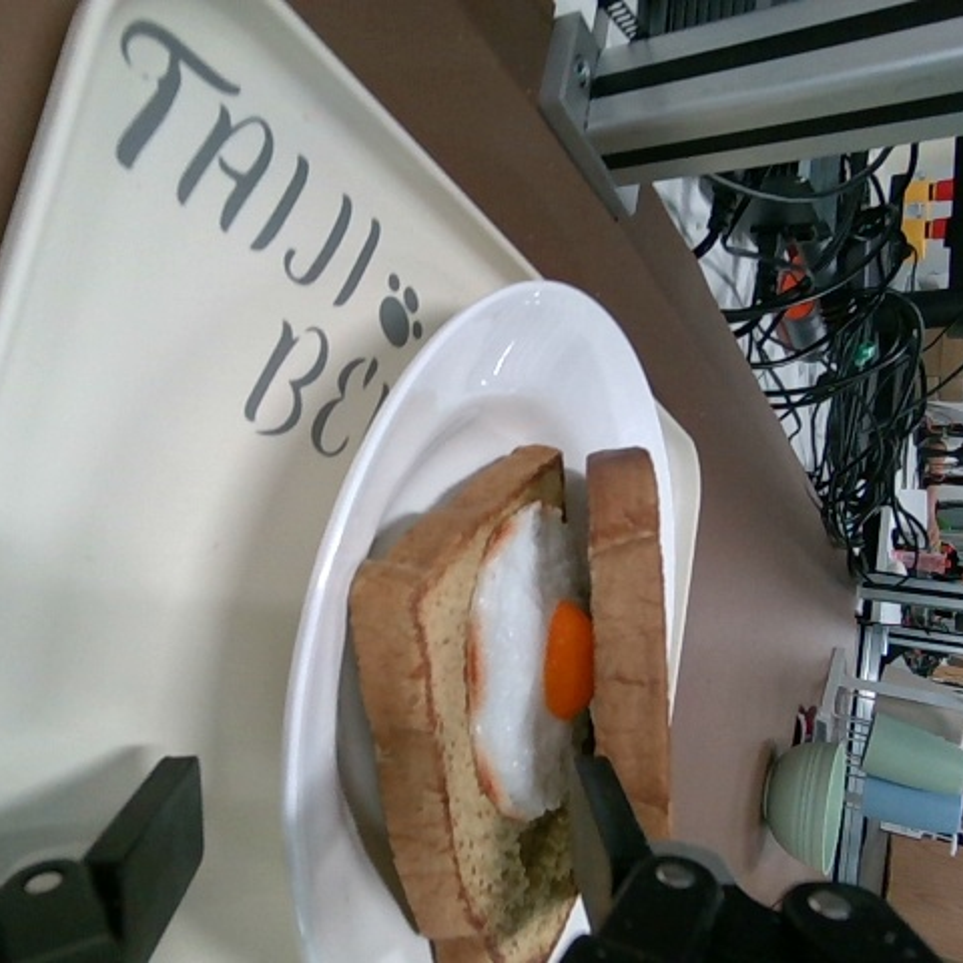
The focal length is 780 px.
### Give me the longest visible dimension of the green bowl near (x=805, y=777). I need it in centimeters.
approximately 10.3cm

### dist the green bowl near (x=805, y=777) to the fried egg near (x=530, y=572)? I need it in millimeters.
approximately 618mm

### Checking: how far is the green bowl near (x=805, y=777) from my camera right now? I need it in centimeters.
approximately 70.0cm

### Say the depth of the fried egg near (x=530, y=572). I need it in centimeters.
approximately 22.0cm

